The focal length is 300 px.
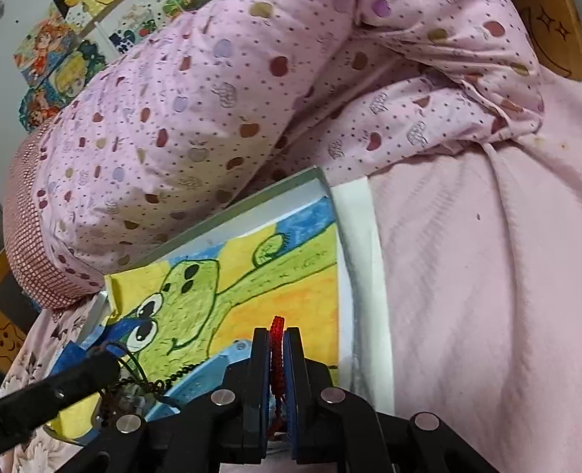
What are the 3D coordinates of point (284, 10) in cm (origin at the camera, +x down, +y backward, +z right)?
(-18.9, -20.2, -0.2)

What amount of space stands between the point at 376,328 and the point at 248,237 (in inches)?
7.55

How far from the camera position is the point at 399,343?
6.04 inches

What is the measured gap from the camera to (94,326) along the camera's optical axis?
0.336 m

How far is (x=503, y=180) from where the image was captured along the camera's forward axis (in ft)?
0.599

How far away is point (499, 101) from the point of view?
194 millimetres

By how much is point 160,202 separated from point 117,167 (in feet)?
0.231

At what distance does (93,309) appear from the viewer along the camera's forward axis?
350 mm

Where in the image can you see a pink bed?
(527, 311)

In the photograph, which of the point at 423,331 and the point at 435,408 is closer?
the point at 435,408

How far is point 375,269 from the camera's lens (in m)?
0.207

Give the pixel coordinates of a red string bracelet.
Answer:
(277, 328)

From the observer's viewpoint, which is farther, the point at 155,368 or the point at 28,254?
the point at 28,254

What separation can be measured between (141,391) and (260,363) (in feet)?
0.530

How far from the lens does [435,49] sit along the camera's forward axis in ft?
0.695

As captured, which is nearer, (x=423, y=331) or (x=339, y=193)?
(x=423, y=331)

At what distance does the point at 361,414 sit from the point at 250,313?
177 millimetres

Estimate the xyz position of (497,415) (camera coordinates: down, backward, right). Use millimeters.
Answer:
(73, -90, 90)

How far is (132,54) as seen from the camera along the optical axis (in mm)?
357
